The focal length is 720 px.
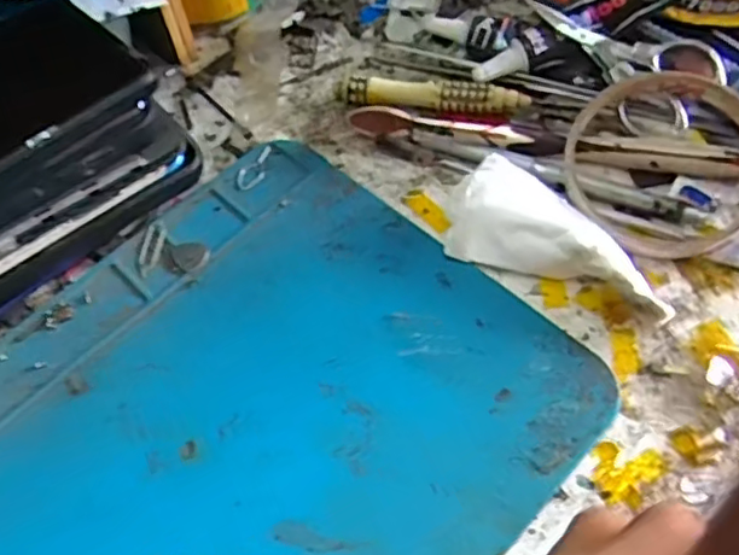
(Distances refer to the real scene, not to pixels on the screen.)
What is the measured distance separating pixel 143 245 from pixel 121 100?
0.07 metres

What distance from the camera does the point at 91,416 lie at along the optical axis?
0.27m

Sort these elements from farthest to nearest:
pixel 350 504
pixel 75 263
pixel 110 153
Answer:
pixel 75 263 > pixel 110 153 > pixel 350 504

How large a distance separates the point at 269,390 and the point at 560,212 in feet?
0.45

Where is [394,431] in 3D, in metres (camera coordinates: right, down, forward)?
(0.009, 0.057, 0.263)

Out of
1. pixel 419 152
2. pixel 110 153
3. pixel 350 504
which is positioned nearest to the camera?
pixel 350 504

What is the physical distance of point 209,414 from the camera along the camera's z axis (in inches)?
10.64

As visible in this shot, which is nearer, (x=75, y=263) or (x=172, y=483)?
(x=172, y=483)

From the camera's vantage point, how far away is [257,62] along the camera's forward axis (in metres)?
0.36

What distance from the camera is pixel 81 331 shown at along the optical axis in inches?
11.49

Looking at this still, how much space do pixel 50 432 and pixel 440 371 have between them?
5.90 inches

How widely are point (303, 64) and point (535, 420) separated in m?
0.22

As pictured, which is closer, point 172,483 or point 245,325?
point 172,483

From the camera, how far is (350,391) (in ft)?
0.89

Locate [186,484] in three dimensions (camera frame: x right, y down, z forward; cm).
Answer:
(-6.6, 7.4, 25.7)

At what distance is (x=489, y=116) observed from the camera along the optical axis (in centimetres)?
33.8

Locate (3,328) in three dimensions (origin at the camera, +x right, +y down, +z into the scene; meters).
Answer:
(-0.150, 0.021, 0.294)

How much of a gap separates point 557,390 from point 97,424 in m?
0.17

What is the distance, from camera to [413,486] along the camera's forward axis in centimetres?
25.2

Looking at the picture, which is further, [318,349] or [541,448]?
[318,349]

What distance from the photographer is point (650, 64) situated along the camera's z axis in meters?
0.33

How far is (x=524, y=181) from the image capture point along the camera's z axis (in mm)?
295

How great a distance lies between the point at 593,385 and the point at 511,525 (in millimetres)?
61
